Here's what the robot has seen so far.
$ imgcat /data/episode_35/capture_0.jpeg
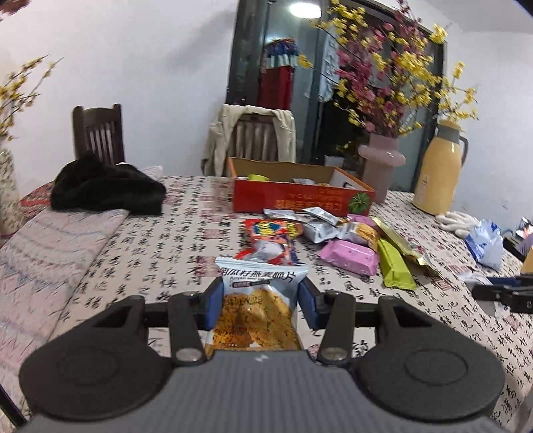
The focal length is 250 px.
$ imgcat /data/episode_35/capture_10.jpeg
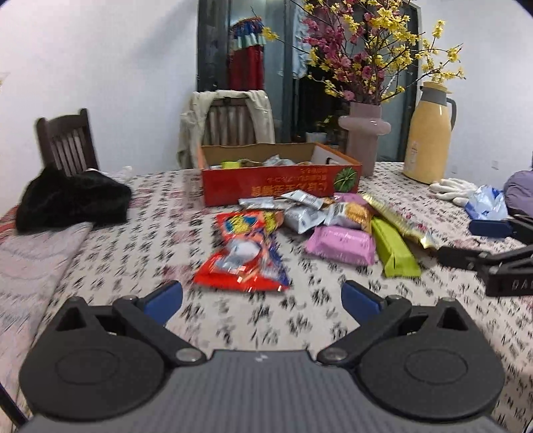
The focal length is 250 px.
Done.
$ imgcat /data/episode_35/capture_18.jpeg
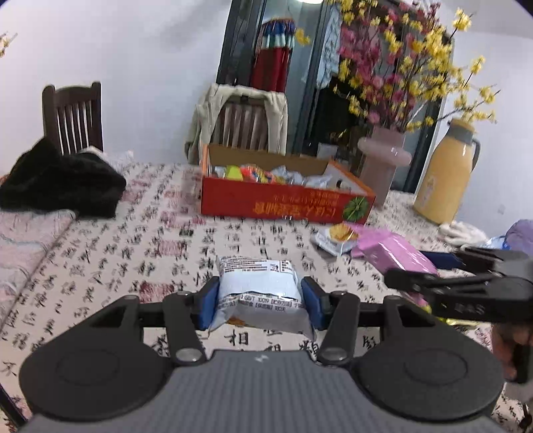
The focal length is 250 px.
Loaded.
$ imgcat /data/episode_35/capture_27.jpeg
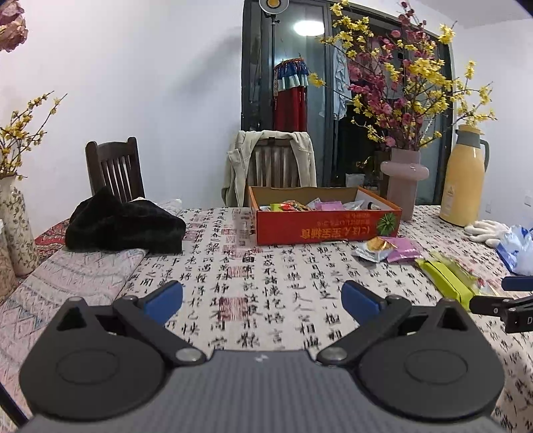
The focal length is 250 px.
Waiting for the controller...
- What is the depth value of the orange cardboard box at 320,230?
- about 488 mm
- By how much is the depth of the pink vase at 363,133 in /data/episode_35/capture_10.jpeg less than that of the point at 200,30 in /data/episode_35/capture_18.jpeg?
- 783 mm
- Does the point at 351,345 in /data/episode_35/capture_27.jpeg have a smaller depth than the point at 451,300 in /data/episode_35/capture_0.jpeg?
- yes
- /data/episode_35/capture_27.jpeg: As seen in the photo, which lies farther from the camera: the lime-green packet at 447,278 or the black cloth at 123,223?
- the black cloth
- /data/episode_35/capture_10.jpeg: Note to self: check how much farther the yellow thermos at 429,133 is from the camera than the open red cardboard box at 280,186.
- about 106 mm
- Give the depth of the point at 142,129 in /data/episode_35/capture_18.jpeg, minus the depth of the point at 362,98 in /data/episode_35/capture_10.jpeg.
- 1008 mm
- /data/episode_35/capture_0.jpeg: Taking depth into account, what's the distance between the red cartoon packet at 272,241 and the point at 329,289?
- about 104 mm
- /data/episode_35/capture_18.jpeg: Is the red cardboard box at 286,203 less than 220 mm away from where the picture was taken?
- no
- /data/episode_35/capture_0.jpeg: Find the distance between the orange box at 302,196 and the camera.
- about 518 mm
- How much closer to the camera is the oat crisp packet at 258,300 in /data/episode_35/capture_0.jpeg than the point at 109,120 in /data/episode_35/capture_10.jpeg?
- 1209 mm
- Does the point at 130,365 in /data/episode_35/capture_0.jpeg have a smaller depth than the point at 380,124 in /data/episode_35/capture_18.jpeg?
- yes
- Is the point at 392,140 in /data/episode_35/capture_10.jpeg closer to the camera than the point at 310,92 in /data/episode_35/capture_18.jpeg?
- no
